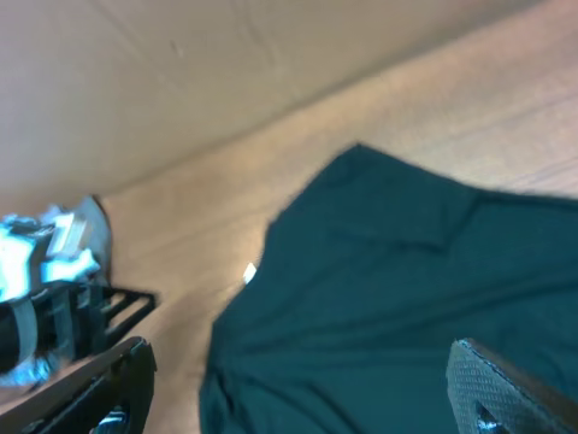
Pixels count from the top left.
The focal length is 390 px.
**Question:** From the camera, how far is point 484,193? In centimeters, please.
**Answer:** 46.1

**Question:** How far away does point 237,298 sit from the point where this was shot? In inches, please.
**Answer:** 21.8

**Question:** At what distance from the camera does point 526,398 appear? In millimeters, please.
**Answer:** 63

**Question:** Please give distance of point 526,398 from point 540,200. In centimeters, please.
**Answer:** 44.4

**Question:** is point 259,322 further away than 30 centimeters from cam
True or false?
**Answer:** true

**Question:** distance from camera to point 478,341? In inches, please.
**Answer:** 15.8

